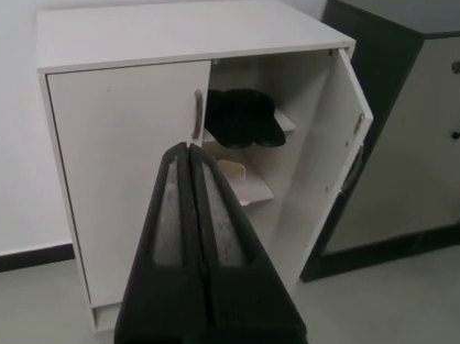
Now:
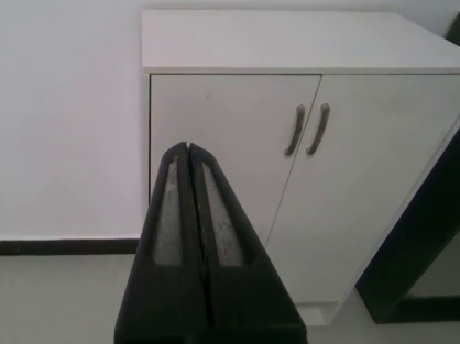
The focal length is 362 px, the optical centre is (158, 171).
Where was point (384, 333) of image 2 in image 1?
[312, 290]
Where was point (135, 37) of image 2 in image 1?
[35, 40]
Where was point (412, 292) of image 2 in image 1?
[327, 249]
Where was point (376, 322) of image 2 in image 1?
[305, 281]
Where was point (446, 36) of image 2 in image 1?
[320, 18]
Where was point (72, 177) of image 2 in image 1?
out of view
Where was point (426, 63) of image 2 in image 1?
[299, 41]
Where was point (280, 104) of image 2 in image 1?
[177, 92]
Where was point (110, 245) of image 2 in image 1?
[46, 254]
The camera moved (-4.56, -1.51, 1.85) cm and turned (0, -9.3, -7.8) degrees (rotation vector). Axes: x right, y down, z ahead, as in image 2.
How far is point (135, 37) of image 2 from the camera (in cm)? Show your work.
Same point in image 1: (35, 40)
Lens distortion: small
With the camera's turn undone = (35, 40) rotated by (0, 9.3, 7.8) degrees = (115, 34)
Parallax in x = 115 - 135 = -20 px
Pixels from centre = 115 - 158 = -43 px
Depth = (focal length · move right - pixels from centre · move ahead) / parallax = (362 · (-4.56) - (-43) · 1.85) / (-20) = (-1650.72 - (-79.55)) / (-20) = -1571.17 / (-20) = 78.6 cm
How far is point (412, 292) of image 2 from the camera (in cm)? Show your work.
Same point in image 1: (327, 249)
Lens distortion: small
With the camera's turn undone = (327, 249) rotated by (0, 9.3, 7.8) degrees = (391, 285)
Parallax in x = 391 - 412 = -21 px
Pixels from centre = 391 - 158 = 233 px
Depth = (focal length · move right - pixels from centre · move ahead) / parallax = (362 · (-4.56) - 233 · 1.85) / (-21) = (-1650.72 - 431.05) / (-21) = -2081.77 / (-21) = 99.1 cm
